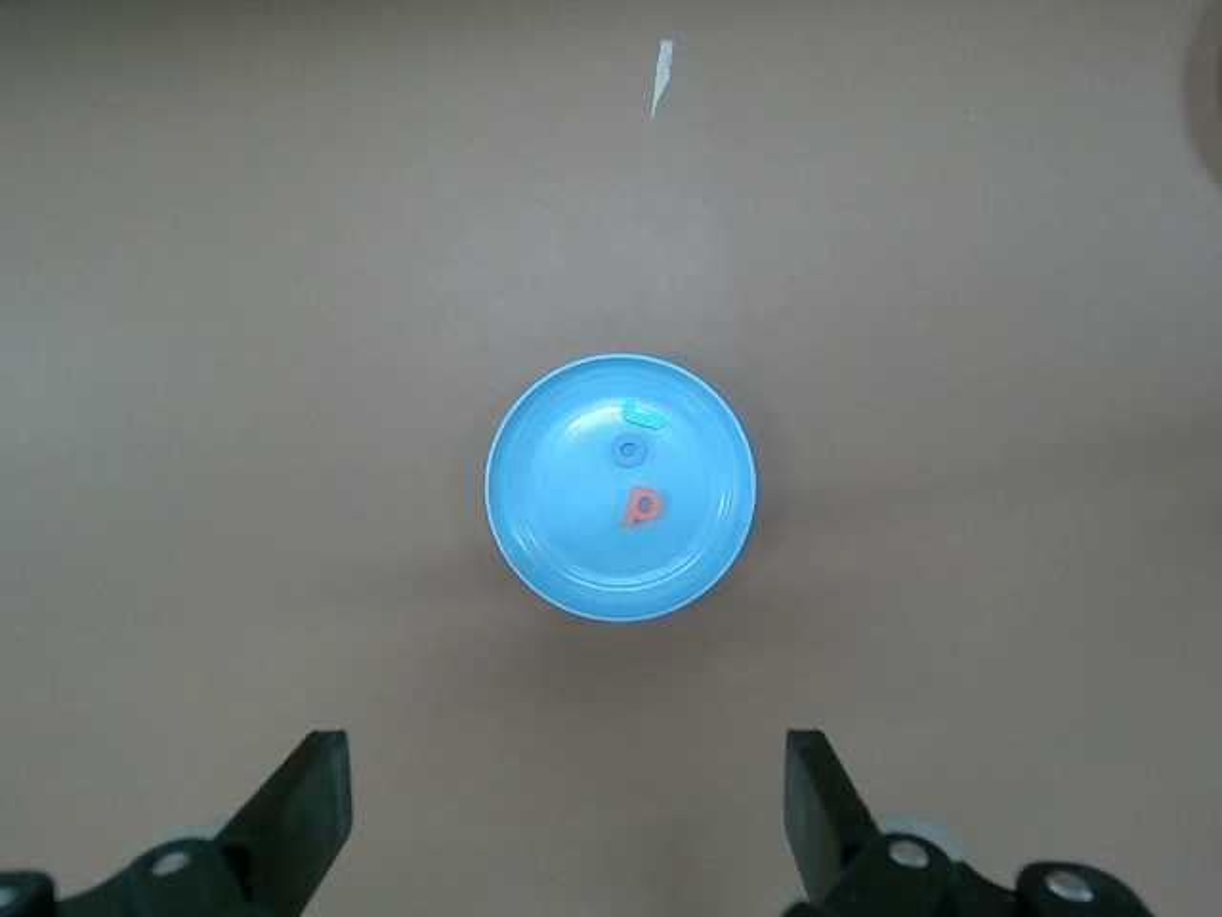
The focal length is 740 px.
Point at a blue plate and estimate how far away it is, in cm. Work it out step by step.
Pixel: (621, 469)
Endpoints: (485, 487), (755, 487)
Size in pixels = 755 - 485 = 270 px
Physical size: about 19.7 cm
Distance = focal length * physical size / size in pixels = 740 * 19.7 / 270 = 54.0 cm
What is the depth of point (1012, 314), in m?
0.550
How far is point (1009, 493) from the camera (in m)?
0.566
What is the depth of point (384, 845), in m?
0.600
